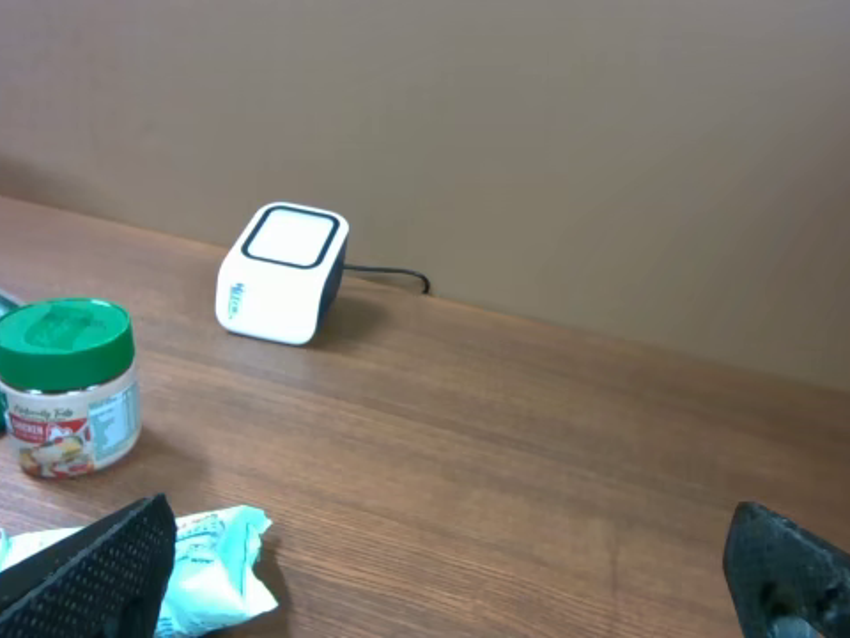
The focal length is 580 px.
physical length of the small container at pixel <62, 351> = 98 millimeters
